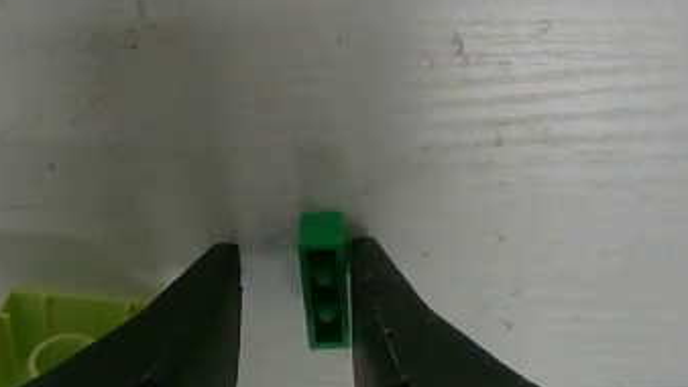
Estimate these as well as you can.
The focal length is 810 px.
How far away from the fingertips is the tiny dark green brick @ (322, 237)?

~0.9cm

